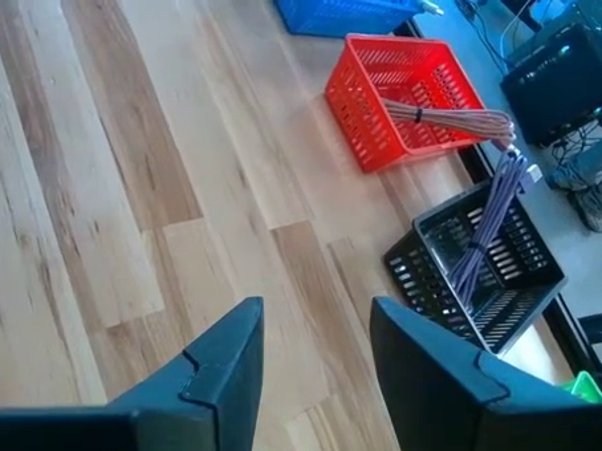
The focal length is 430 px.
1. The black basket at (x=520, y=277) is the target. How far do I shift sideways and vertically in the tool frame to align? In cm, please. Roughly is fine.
right by 21 cm, down by 12 cm
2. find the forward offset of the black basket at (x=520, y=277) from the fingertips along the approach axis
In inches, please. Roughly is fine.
roughly 11 in
